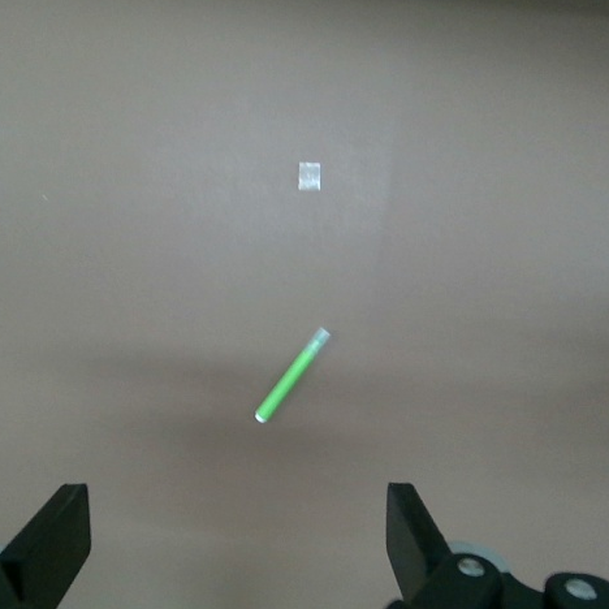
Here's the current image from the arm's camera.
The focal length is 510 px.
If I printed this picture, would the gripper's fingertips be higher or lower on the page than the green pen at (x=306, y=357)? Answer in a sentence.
The gripper's fingertips are lower in the picture.
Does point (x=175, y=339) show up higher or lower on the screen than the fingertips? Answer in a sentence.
In the camera image, point (x=175, y=339) appears higher than the fingertips.
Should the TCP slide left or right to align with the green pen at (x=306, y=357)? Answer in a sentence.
For alignment with the green pen at (x=306, y=357), the direction of travel is right.
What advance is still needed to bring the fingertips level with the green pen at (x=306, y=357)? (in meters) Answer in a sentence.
The fingertips would draw even with the green pen at (x=306, y=357) after a forward move of 0.417 meters.
